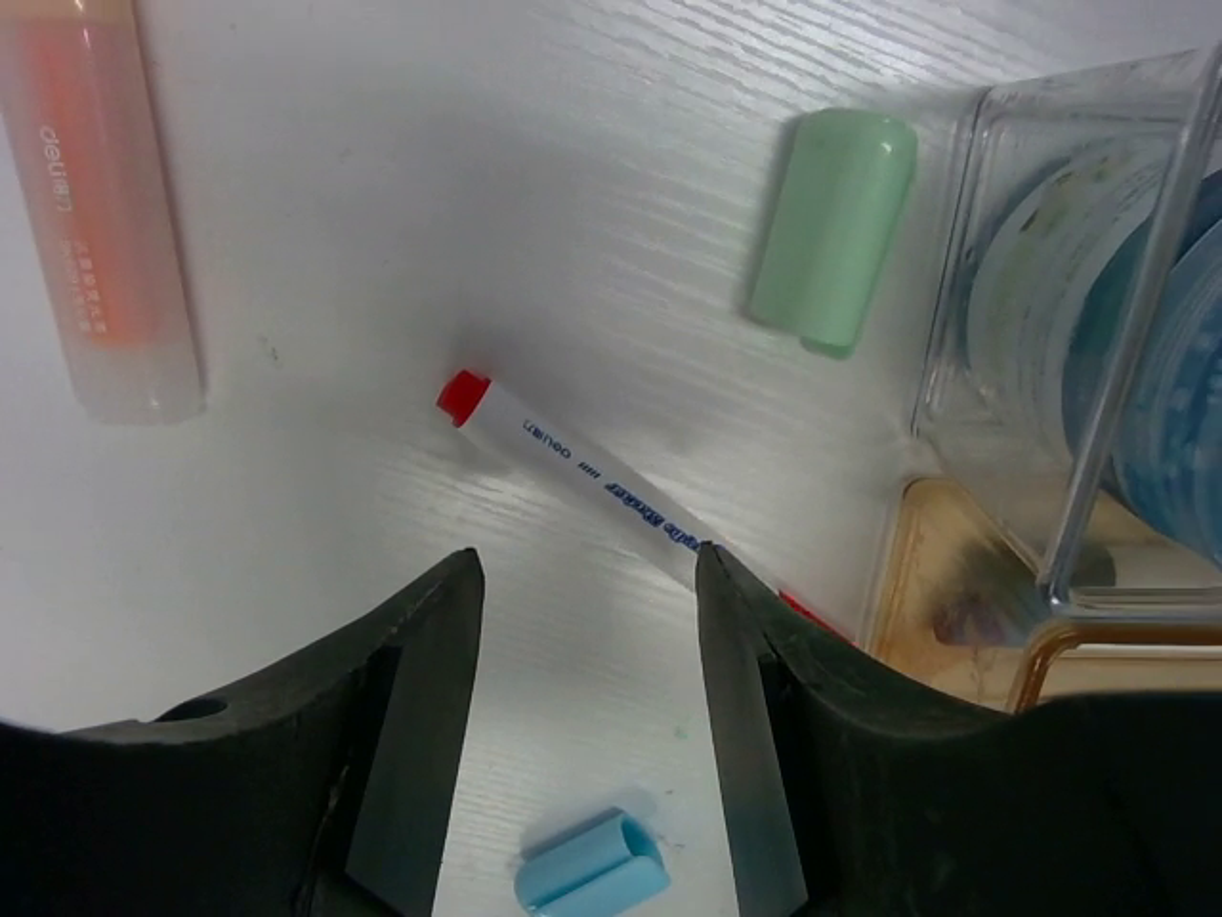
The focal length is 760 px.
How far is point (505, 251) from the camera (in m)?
0.152
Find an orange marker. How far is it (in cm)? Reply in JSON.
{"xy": [119, 213], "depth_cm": 13.7}
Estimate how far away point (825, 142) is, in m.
0.135
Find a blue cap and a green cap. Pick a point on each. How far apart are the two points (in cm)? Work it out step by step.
Blue cap: at (592, 864), depth ≈ 21.2 cm
Green cap: at (829, 230), depth ≈ 13.4 cm
Difference across the image ≈ 16.1 cm
Depth difference = 21.2 - 13.4 = 7.8 cm
Distance = sqrt(difference across the image^2 + depth difference^2) = sqrt(16.1^2 + 7.8^2) = 17.9 cm
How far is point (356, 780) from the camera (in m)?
0.077
